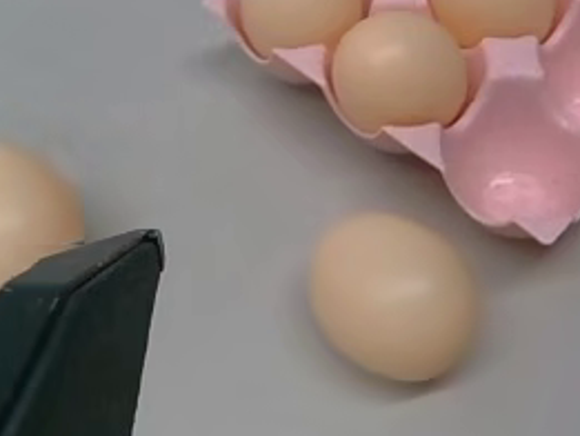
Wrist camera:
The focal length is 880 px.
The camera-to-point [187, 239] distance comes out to 25.3 centimeters.
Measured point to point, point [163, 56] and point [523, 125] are 12.4 centimeters apart.
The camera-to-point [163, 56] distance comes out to 30.1 centimeters.
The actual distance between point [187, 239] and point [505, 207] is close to 9.1 centimeters.
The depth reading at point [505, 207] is 24.6 centimeters.
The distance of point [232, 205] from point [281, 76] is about 4.8 centimeters.
